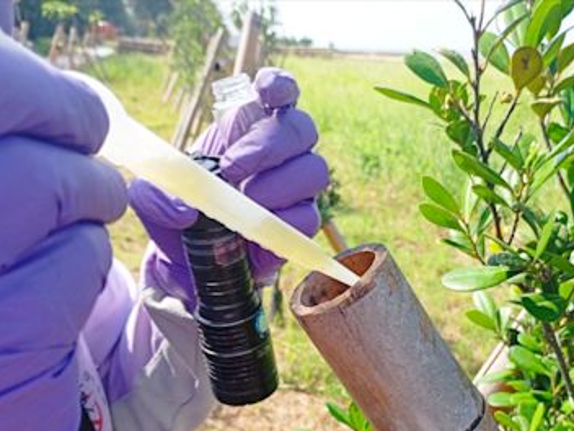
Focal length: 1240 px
> Camera distance of the wooden stake in field at column 199, row 90 in m?
about 4.09 meters
